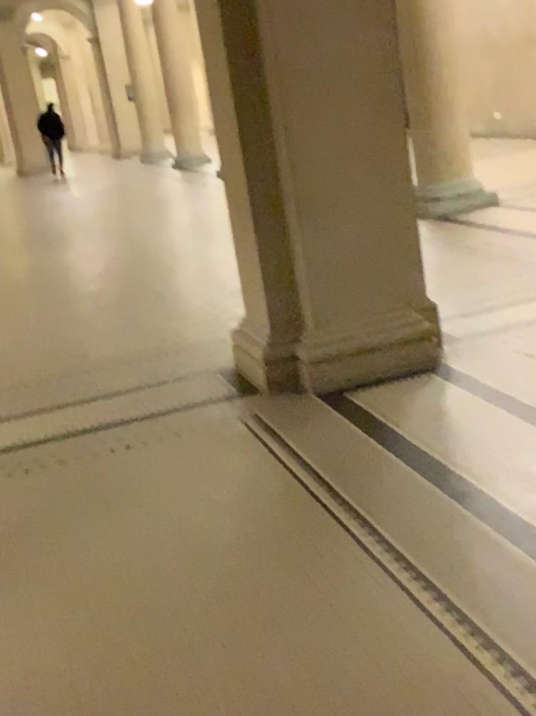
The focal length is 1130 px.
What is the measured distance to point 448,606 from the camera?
3.27 metres

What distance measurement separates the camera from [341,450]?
15.7ft

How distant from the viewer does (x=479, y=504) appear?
397cm

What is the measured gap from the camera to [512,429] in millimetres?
4662

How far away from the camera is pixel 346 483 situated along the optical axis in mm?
4396

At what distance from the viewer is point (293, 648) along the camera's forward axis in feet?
10.4

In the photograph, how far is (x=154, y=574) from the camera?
12.6 feet

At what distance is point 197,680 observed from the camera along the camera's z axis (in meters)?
3.08
